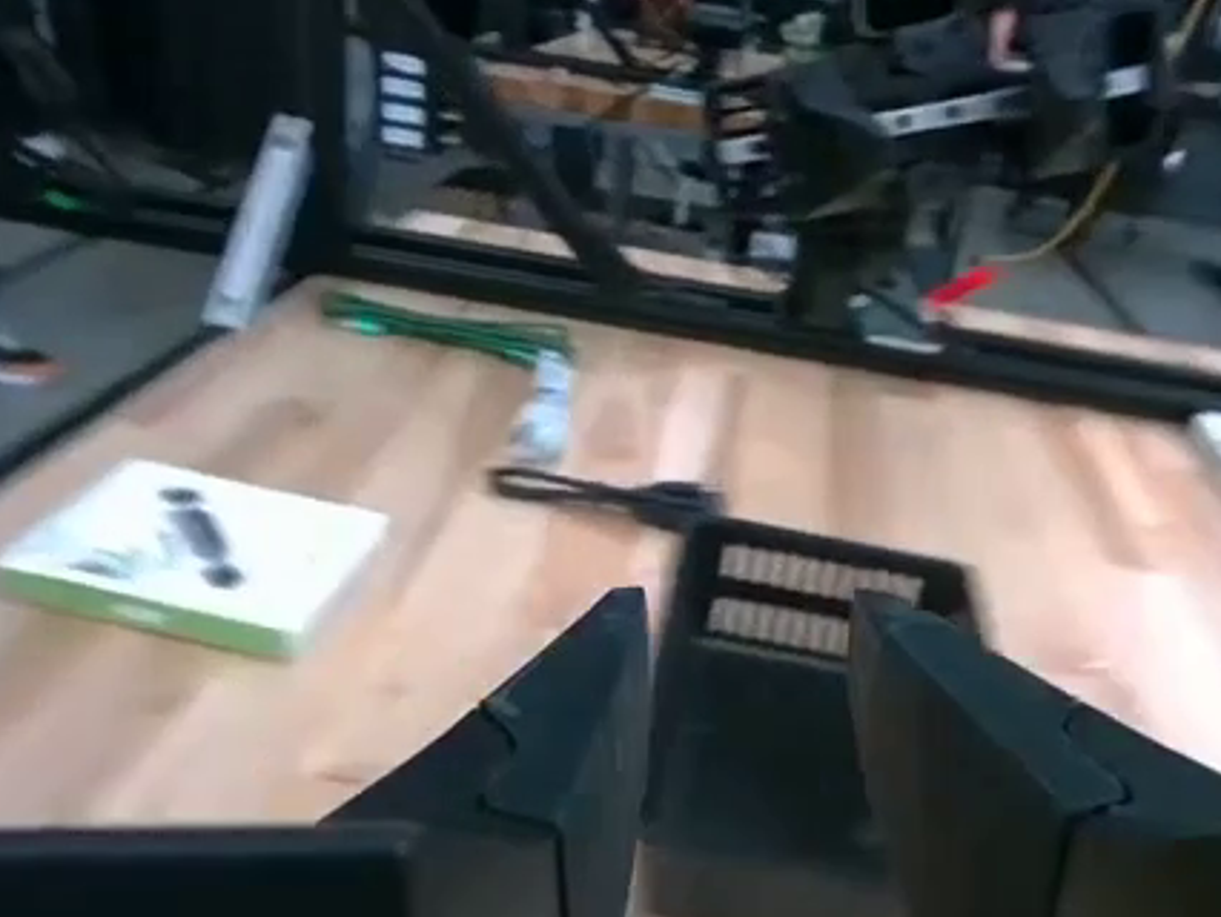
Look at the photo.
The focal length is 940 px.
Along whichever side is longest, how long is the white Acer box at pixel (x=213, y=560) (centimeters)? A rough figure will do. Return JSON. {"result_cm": 12}
